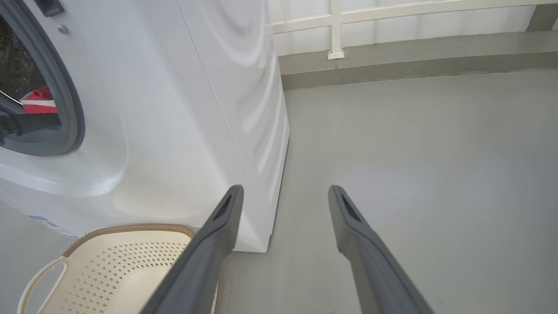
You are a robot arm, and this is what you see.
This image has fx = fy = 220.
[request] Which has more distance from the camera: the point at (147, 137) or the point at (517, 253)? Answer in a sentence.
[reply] I think the point at (517, 253).
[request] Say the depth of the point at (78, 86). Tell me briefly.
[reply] 223 millimetres or so.
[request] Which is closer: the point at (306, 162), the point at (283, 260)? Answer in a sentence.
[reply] The point at (283, 260) is in front.
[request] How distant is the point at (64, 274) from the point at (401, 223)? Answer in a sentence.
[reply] That's roughly 678 millimetres.
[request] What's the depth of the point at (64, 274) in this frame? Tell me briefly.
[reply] Somewhere near 379 millimetres.
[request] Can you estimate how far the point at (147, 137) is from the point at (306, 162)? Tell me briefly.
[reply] Looks like 476 millimetres.
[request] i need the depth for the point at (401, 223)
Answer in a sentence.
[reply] It's about 467 millimetres away.
